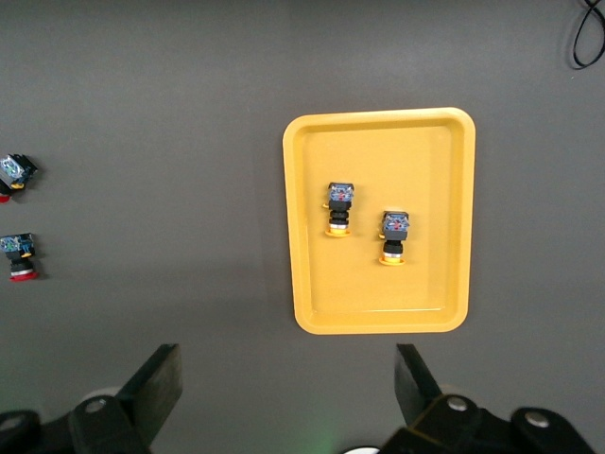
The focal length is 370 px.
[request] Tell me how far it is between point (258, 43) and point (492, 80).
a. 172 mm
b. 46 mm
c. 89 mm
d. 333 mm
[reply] d.
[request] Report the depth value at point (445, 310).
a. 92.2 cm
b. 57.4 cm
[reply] b.
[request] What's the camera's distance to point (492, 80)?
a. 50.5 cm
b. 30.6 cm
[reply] a.
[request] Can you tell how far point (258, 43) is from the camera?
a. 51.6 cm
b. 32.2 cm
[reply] a.
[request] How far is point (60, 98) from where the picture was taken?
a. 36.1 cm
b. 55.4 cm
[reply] b.
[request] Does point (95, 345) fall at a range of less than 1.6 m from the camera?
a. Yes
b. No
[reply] a.
